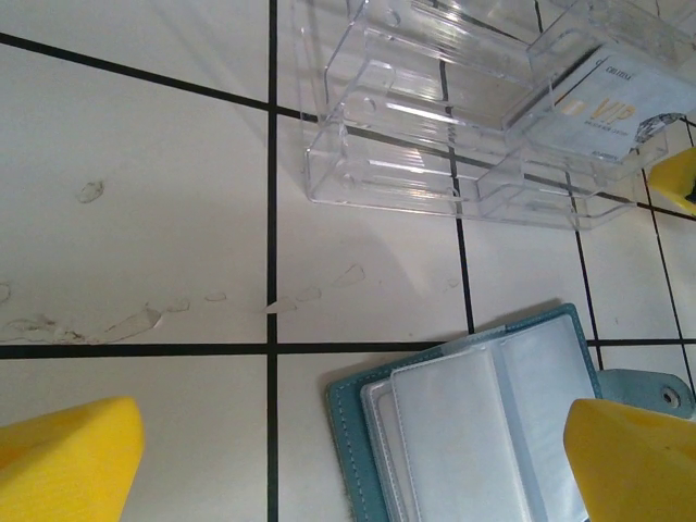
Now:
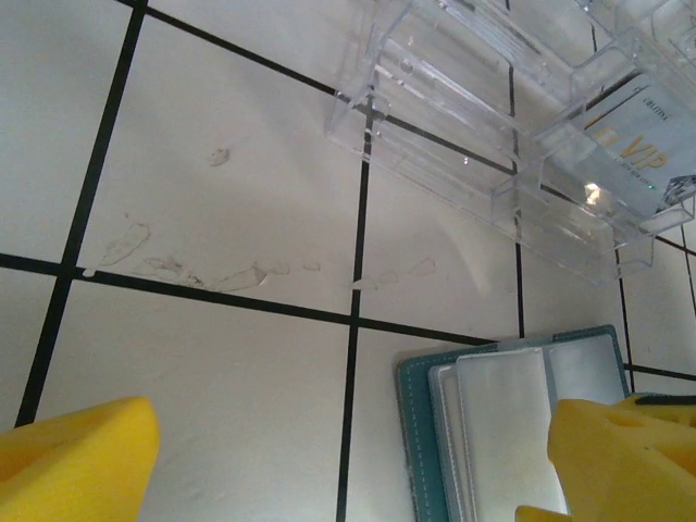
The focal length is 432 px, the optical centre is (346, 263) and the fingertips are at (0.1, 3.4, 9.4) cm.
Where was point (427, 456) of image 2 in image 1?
[366, 482]
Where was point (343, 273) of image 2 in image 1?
[254, 298]
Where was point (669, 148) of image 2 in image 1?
[635, 100]
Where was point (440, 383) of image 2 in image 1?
[374, 402]
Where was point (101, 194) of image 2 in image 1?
out of view
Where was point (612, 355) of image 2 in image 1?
[573, 335]
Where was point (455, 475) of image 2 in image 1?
[397, 500]
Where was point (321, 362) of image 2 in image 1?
[235, 400]
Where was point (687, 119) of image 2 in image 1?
[649, 72]
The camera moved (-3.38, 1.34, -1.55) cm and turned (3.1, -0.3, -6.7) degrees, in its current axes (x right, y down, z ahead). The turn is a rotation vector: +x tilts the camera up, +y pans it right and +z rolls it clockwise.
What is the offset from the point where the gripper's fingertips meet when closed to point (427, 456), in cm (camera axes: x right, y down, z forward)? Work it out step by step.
In image 1: (366, 482)
Lens distortion: small
Without the rotation = (366, 482) rotated by (-3.1, 0.3, 6.7) degrees = (341, 513)
Disparity in x = 341 - 427 = -86 px
Pixels from centre = 341 - 346 = -5 px
Depth = (focal length * move right - pixels from centre * move ahead) / disparity = (432 * (-3.38) - (-5) * (-1.55)) / (-86) = (-1460.16 - 7.75) / (-86) = -1467.91 / (-86) = 17.1 cm
Right of the camera = (x - centre x) * depth / focal length = (427 - 346) * 17.1 / 432 = 3.2 cm
Down from the camera = (y - centre y) * depth / focal length = (456 - 263) * 17.1 / 432 = 7.6 cm
From the fingertips = (right, down, depth) - fingertips = (3.2, 7.6, 17.1) - (0.1, 3.4, 9.4) = (3.1, 4.2, 7.7) cm
Would closing now pinch that exact spot? no
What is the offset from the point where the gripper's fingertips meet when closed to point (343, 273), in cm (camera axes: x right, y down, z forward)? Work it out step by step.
In image 1: (254, 298)
Lens distortion: small
Without the rotation = (254, 298) rotated by (-3.1, 0.3, 6.7) degrees = (251, 311)
Disparity in x = 251 - 343 = -92 px
Pixels from centre = 251 - 346 = -95 px
Depth = (focal length * move right - pixels from centre * move ahead) / disparity = (432 * (-3.38) - (-95) * (-1.55)) / (-92) = (-1460.16 - 147.25) / (-92) = -1607.41 / (-92) = 17.5 cm
Right of the camera = (x - centre x) * depth / focal length = (343 - 346) * 17.5 / 432 = -0.1 cm
Down from the camera = (y - centre y) * depth / focal length = (273 - 263) * 17.5 / 432 = 0.4 cm
From the fingertips = (right, down, depth) - fingertips = (-0.1, 0.4, 17.5) - (0.1, 3.4, 9.4) = (-0.2, -3.0, 8.1) cm
Would closing now pinch that exact spot? no
